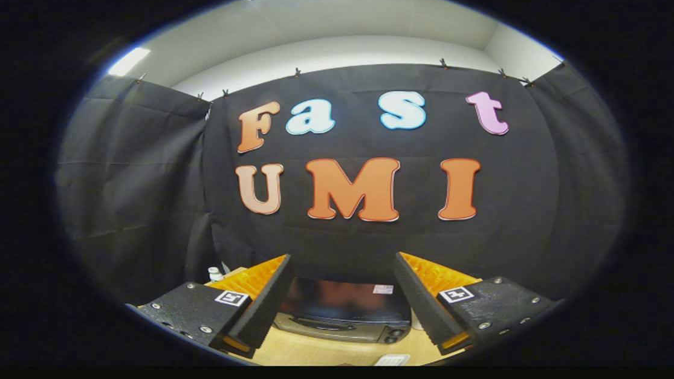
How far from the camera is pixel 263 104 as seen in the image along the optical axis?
89.1 cm

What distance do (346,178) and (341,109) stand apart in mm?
345

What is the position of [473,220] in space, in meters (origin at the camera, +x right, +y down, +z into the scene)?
(0.551, 0.147, 0.659)

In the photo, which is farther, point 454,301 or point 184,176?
point 184,176

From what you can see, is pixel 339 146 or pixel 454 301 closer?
pixel 454 301

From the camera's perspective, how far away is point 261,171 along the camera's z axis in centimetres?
90.9

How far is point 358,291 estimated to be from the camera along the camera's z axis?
0.531 m

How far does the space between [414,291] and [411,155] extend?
0.705 meters

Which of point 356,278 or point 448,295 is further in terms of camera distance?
point 356,278

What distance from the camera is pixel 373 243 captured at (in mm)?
778

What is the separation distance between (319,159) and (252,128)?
436mm

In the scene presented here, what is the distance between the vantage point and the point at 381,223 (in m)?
0.765

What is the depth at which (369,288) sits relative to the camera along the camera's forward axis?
54.7cm

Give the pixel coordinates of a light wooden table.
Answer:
(314, 350)

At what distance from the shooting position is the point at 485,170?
636 millimetres

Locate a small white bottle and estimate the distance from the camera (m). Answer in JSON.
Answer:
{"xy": [215, 274], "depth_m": 0.577}

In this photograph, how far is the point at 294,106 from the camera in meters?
0.842

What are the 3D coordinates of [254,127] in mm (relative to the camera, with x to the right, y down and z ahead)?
(-429, -367, 913)

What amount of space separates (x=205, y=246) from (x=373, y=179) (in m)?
1.092

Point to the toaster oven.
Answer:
(344, 314)
